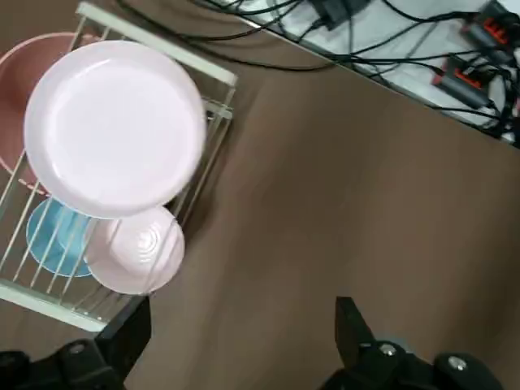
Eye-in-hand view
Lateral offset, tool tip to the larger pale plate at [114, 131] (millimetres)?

Roughly 153 mm left for the larger pale plate at [114, 131].

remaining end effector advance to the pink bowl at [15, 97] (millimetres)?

Something like 248 mm.

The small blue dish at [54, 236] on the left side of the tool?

Yes

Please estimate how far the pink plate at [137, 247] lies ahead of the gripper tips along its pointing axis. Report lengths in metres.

About 0.250 m, forward only.

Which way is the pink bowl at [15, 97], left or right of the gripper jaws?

I'm going with left.

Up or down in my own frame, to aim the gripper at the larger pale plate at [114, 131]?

To aim directly at the larger pale plate at [114, 131], the end effector must shift, in its own frame, up.

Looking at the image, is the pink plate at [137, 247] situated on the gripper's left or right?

Should be left.

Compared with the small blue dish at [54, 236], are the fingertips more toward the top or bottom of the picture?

The fingertips are closer to the bottom edge than the small blue dish at [54, 236].

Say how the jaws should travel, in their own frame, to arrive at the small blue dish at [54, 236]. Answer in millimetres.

The TCP reaches the small blue dish at [54, 236] after a tool-frame translation of 273 mm left, 32 mm down and 257 mm forward.

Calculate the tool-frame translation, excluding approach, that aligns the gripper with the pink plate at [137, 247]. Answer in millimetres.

The sideways and vertical offset from the gripper's axis to the pink plate at [137, 247] is 158 mm left and 45 mm down.

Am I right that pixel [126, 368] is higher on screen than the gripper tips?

No.

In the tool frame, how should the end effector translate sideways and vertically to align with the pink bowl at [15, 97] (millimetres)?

To center the pink bowl at [15, 97] on the tool axis, the gripper moves 302 mm left and 146 mm up.

